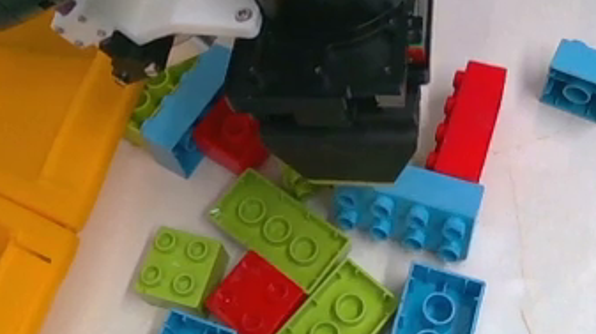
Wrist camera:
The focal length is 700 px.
* **the red lego @ column 257, row 297_width:** 3 centimetres
